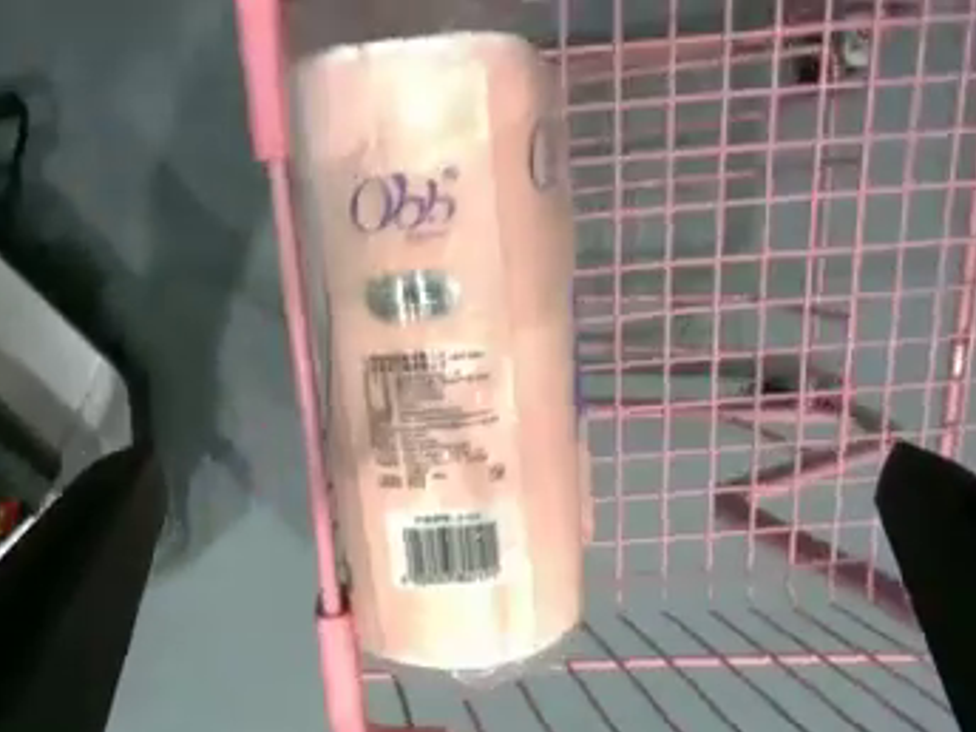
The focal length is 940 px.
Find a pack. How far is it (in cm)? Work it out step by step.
Position in the image: (421, 339)
Edges: (331, 364), (571, 340)
Size in the image = √((571 − 331)² + (364 − 340)²) = 241 px
Real size ≈ 7.4 cm
Distance from the camera = focal length × real size ÷ size in the image = 940 × 7.4 ÷ 241 = 28.9 cm
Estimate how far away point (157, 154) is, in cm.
82.0
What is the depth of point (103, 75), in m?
0.79
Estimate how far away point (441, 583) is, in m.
0.30
